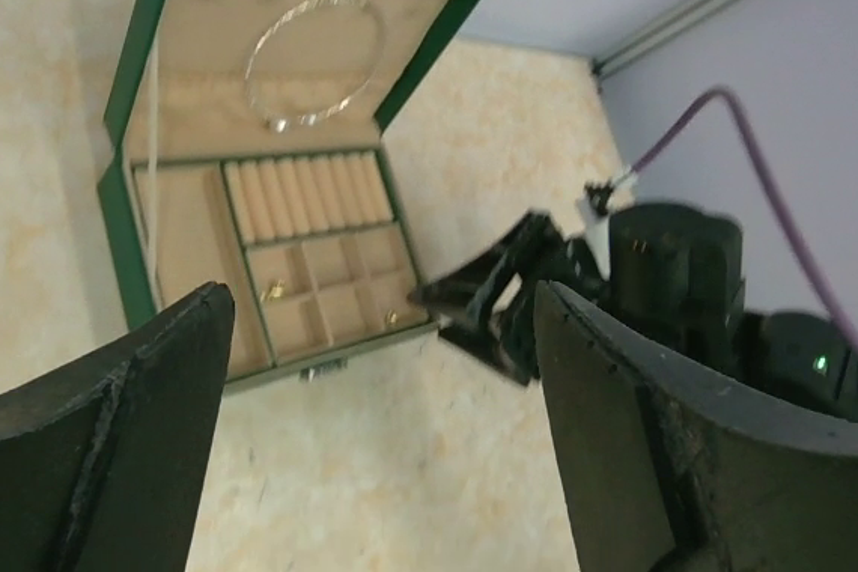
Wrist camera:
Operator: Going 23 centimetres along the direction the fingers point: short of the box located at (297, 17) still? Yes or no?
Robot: yes
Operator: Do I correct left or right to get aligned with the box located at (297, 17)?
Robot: left
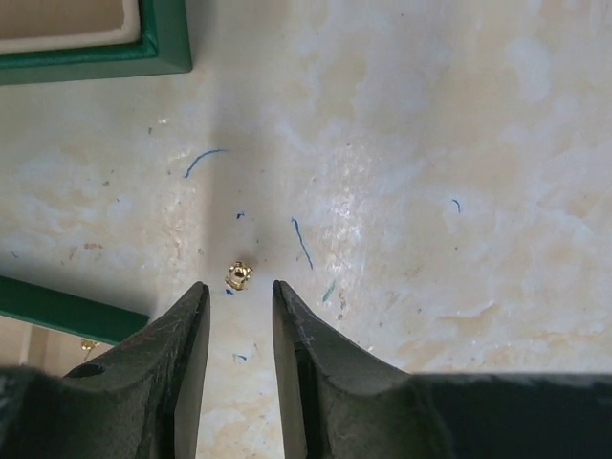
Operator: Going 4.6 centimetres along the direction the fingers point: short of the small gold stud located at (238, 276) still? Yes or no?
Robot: no
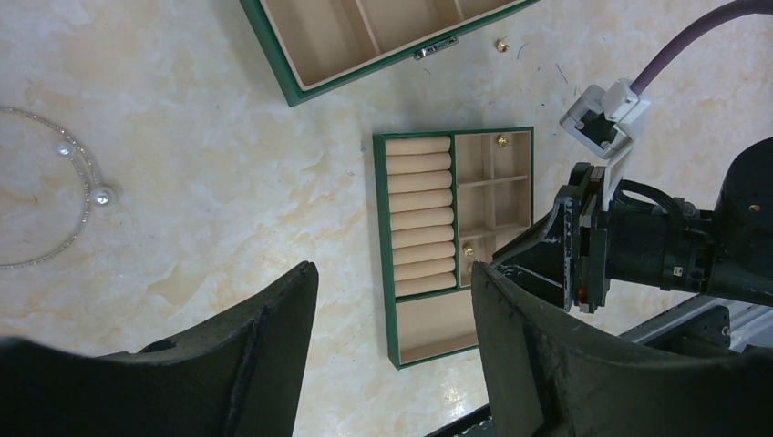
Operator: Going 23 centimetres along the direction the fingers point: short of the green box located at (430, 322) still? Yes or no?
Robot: no
